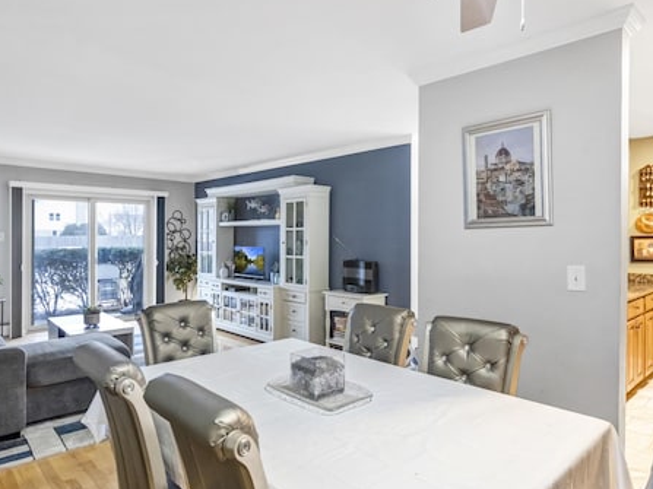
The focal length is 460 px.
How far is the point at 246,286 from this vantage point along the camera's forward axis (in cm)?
628

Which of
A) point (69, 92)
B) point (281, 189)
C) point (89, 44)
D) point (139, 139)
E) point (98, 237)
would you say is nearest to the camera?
point (89, 44)

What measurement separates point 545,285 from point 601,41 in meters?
1.19

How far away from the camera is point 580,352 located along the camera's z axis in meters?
2.31

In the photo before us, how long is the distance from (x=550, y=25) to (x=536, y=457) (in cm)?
196

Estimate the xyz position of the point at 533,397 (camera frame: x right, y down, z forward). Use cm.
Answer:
(109, 81, 249)

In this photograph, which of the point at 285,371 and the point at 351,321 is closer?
the point at 285,371

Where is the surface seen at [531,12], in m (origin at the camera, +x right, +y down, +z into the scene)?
(0.92, -1.05, 2.14)

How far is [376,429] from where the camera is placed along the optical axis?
1.44 metres

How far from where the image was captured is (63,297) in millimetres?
6474

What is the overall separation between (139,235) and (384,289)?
13.9 feet

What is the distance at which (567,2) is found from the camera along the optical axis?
205cm

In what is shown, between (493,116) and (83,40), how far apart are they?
2229mm

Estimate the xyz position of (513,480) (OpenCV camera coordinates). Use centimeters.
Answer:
(46, 58, 115)

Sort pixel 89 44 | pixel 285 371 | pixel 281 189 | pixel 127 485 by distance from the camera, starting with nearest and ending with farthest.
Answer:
pixel 127 485
pixel 285 371
pixel 89 44
pixel 281 189

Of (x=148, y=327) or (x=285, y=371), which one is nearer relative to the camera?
(x=285, y=371)

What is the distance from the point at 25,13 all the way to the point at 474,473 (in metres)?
2.58

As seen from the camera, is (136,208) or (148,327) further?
(136,208)

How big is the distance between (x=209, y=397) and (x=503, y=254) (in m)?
1.98

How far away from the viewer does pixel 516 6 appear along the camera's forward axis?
210 centimetres

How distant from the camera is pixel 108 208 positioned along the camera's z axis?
688cm

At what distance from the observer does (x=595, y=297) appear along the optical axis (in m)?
2.27

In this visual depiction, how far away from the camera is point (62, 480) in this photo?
2.49m
